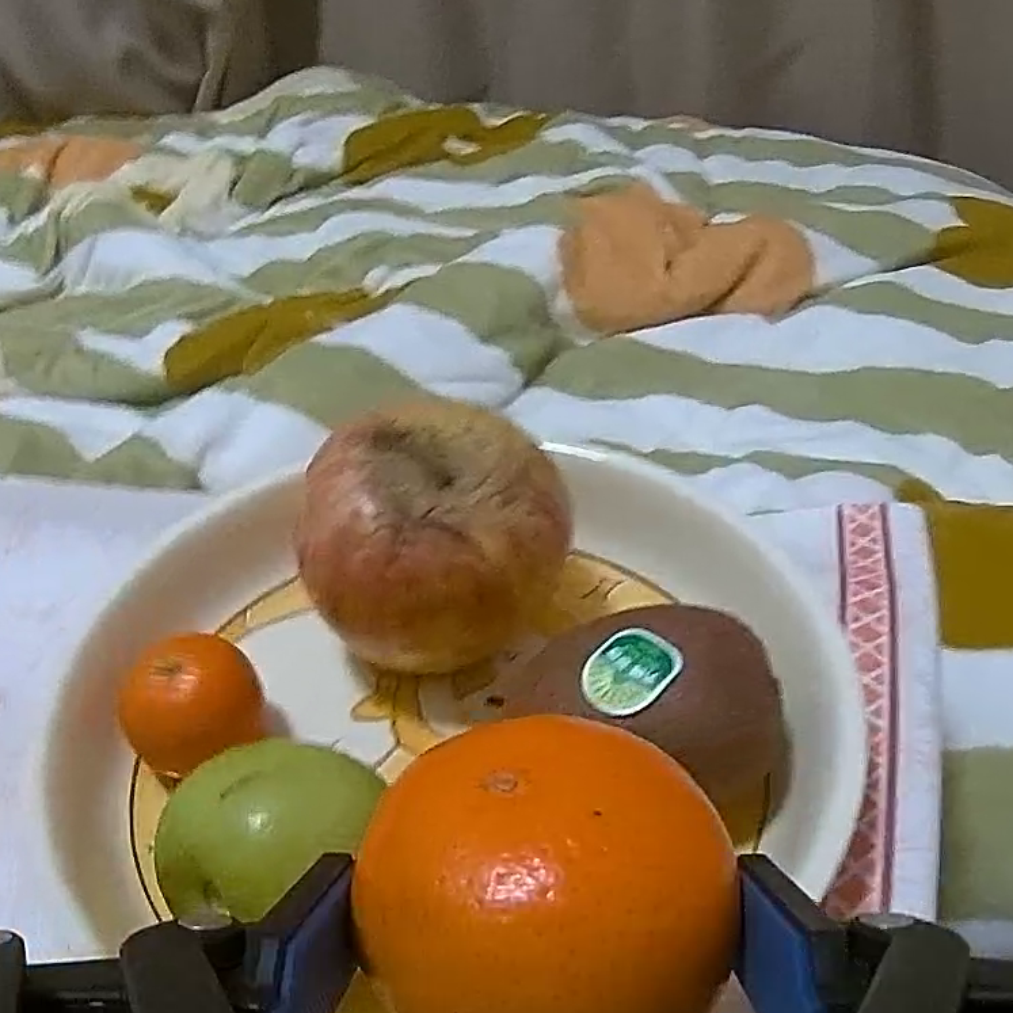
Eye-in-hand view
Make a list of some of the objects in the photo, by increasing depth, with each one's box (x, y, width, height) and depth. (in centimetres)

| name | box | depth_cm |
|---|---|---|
| green apple | [152, 739, 233, 183] | 18.7 |
| brown avocado | [492, 605, 293, 209] | 21.6 |
| red yellow apple | [296, 400, 276, 274] | 23.3 |

